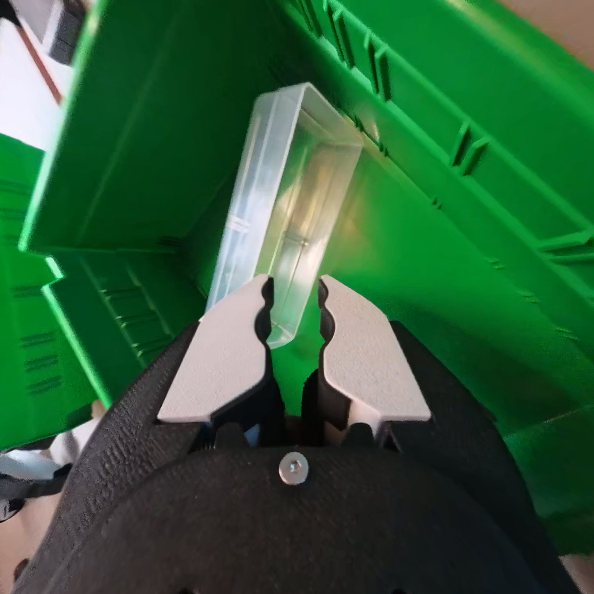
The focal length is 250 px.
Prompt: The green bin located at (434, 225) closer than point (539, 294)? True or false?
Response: false

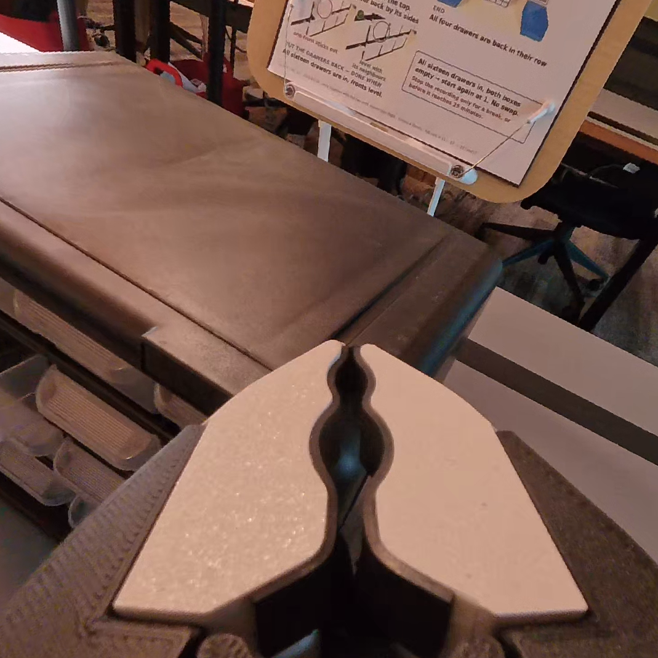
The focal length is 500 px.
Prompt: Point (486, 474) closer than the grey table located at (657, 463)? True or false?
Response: true

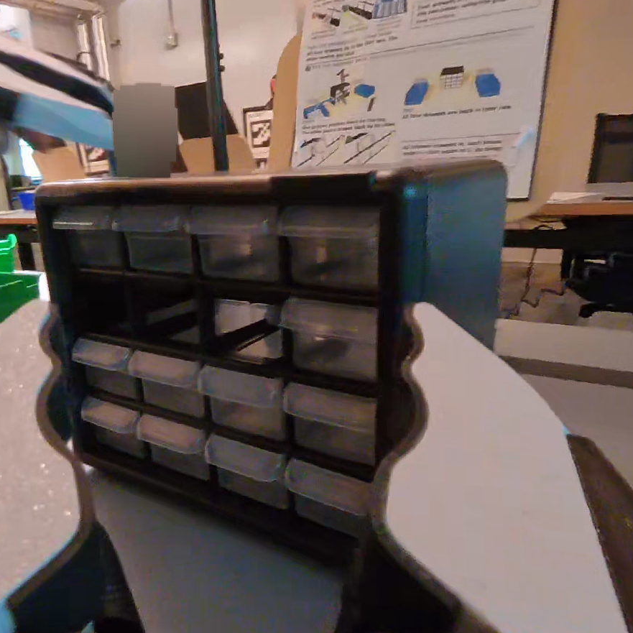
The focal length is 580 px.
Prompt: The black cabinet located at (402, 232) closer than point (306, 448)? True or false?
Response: true

